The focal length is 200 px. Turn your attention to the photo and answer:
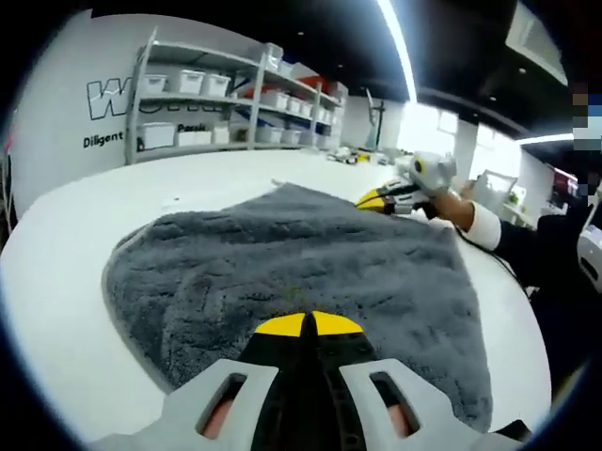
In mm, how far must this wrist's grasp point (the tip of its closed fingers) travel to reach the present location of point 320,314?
23

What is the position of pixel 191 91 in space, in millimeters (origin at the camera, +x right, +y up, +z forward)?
(-1118, 1322, 1407)

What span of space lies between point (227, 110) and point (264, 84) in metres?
0.896

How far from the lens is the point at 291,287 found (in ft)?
0.449

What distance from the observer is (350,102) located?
5.378m

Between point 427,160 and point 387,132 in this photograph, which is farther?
point 387,132

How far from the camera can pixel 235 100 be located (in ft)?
6.162

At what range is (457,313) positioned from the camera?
115 millimetres

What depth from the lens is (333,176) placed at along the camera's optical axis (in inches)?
25.73

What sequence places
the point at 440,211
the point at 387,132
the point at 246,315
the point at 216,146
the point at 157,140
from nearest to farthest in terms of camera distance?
1. the point at 246,315
2. the point at 440,211
3. the point at 157,140
4. the point at 216,146
5. the point at 387,132

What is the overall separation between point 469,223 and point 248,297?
413mm

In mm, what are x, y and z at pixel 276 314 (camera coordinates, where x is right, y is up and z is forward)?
(-18, -56, 116)

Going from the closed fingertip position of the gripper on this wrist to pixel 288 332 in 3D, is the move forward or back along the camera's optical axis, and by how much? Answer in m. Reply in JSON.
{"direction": "back", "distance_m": 0.038}

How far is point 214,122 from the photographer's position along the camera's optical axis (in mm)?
2208

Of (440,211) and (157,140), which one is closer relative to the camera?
(440,211)

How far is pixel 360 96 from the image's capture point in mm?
5241

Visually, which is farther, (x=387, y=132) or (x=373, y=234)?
(x=387, y=132)

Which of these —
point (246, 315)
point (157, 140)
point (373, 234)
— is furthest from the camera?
point (157, 140)

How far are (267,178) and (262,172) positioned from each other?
84mm

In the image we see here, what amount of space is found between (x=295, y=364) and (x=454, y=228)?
0.474 metres

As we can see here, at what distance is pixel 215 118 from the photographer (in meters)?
2.389

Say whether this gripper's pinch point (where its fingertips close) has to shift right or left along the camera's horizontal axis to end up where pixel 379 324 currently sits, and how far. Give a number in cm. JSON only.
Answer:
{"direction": "right", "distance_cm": 5.3}

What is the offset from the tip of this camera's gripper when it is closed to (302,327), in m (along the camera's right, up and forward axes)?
(0.001, -0.002, -0.031)

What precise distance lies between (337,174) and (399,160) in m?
0.672

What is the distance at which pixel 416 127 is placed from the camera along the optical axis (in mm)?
4820

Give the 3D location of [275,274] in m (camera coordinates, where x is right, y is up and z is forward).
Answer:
(-0.022, -0.037, 0.145)

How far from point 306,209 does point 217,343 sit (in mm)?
209
